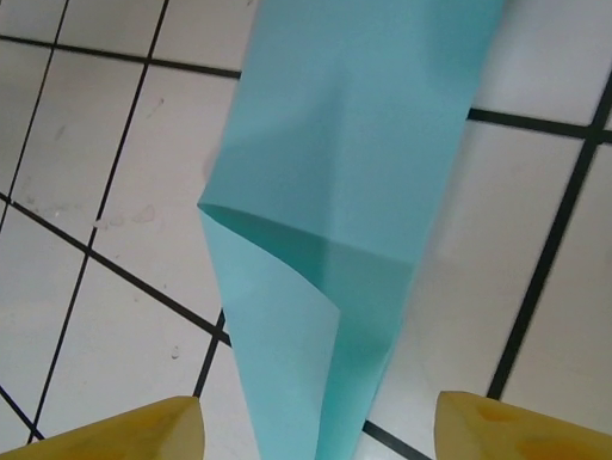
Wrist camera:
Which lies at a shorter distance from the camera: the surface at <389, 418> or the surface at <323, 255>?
the surface at <389, 418>
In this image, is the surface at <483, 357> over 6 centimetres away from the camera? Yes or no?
yes
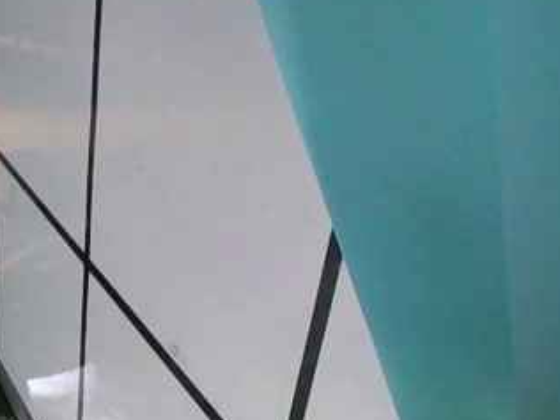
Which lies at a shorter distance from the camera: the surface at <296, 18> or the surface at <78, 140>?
the surface at <296, 18>
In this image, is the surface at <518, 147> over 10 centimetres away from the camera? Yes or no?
no
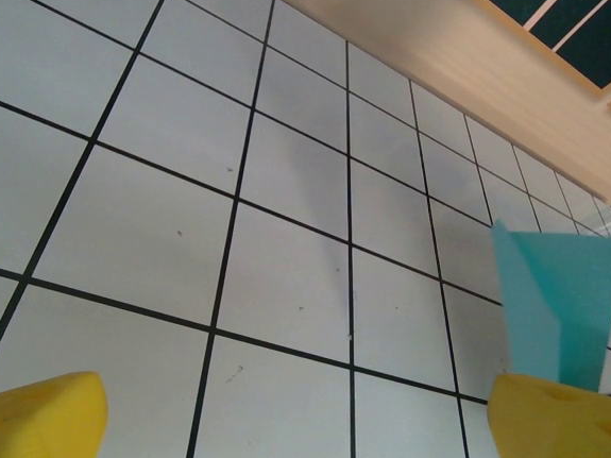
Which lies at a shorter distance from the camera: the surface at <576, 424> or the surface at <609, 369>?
the surface at <576, 424>
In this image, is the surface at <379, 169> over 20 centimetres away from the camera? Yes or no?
yes
